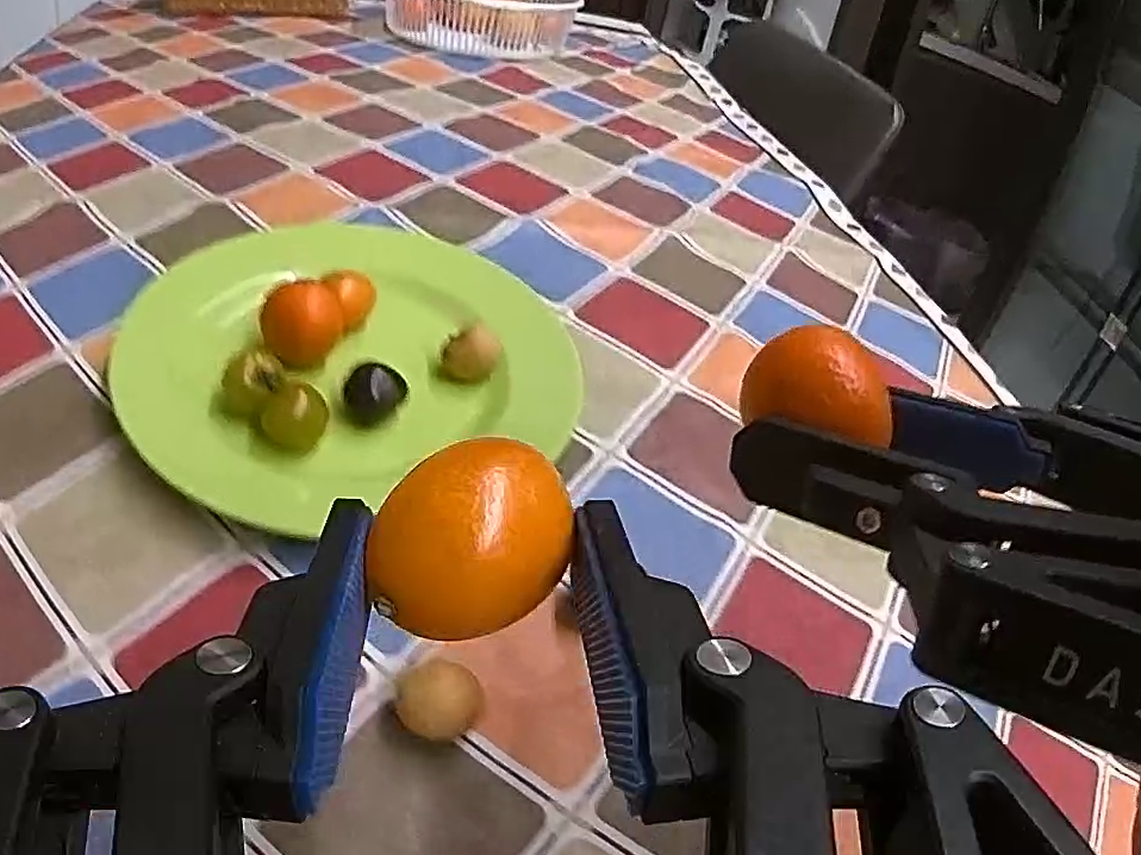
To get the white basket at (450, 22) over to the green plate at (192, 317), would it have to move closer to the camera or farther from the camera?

closer

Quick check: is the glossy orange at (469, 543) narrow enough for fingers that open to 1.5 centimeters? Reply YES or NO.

NO

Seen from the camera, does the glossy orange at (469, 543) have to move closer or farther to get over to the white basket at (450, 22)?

farther

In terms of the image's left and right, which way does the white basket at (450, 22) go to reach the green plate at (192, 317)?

left

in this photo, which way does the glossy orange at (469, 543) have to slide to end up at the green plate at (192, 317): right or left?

left

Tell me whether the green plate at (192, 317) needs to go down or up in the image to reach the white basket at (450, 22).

up

